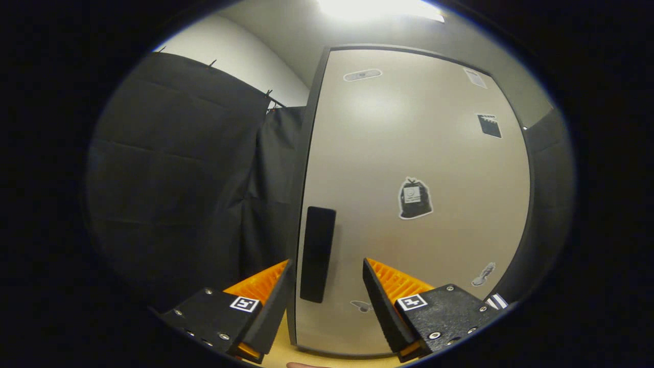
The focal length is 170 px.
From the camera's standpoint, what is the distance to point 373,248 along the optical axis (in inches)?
7.08

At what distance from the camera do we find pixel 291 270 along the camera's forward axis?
0.137m

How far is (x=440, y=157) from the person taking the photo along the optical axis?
16.4cm

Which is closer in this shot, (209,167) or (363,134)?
(363,134)

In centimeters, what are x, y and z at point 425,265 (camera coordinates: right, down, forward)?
(12.3, 11.0, 15.6)

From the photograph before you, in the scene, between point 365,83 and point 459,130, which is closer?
point 459,130

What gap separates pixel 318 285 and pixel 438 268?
157mm

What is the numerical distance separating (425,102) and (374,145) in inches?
4.53

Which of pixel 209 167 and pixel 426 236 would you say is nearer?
pixel 426 236

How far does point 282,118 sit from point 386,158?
0.522 m

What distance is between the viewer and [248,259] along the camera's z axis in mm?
470

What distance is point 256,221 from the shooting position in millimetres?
495

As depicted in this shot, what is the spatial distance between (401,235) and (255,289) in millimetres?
164

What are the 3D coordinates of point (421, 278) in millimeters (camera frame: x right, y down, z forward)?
(123, 134, 155)

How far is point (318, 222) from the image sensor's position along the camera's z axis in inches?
7.03

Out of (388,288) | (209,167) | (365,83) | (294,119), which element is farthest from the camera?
(294,119)

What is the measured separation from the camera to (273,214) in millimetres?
490

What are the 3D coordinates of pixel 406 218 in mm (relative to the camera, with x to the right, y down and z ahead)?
(93, 41, 172)

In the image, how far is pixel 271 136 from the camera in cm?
55.4

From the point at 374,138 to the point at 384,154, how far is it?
2.8cm

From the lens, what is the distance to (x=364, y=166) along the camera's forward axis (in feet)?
0.638

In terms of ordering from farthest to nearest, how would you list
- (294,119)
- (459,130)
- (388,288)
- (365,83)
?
1. (294,119)
2. (365,83)
3. (459,130)
4. (388,288)

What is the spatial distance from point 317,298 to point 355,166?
20.1 centimetres
